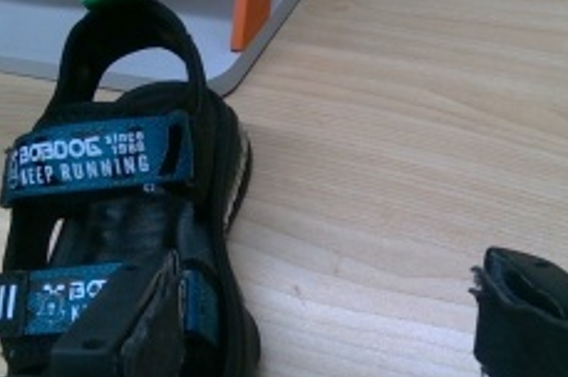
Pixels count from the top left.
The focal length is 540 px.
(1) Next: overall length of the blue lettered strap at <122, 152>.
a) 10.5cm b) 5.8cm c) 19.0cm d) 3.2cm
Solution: b)
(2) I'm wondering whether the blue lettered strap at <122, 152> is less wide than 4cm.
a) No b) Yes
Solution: b)
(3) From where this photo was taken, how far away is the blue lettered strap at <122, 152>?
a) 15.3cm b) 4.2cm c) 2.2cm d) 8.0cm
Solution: a)
